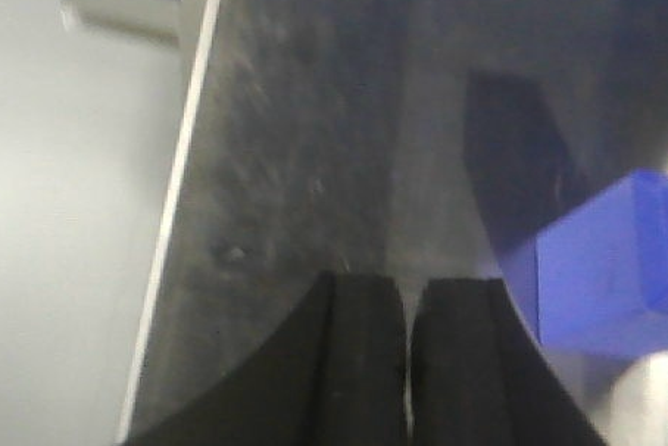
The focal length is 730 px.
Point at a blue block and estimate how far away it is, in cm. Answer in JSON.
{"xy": [654, 267], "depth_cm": 20.9}
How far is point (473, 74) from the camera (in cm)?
30.9
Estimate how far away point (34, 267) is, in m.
0.98
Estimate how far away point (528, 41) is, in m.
0.33
